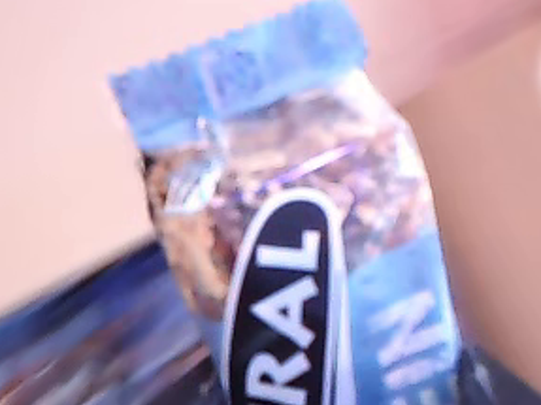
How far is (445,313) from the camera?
11.9cm

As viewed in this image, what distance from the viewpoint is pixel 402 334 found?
0.115 m

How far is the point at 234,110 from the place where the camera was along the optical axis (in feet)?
0.376

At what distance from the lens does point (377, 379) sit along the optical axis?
11.5 centimetres

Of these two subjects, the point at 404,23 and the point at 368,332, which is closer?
the point at 368,332

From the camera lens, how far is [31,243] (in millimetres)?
280

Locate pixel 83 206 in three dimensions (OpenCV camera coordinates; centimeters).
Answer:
(-6.1, 0.1, 28.4)

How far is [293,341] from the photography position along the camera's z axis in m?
0.112

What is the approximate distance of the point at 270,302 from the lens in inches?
4.38

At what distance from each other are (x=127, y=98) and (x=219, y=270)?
0.026m

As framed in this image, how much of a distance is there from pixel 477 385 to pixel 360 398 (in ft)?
0.052

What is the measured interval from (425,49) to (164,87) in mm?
209

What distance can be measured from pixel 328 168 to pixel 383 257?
0.014 meters

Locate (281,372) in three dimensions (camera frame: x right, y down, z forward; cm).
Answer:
(0.2, 2.2, 11.3)

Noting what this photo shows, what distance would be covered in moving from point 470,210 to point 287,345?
20.8cm

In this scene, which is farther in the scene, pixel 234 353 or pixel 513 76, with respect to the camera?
pixel 513 76

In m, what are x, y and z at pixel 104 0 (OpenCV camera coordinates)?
(-0.056, -0.068, 0.292)

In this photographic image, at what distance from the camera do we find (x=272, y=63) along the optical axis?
117 mm

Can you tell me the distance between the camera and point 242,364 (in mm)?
113

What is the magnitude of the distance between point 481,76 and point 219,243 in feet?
0.733

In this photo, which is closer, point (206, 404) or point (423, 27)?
point (206, 404)
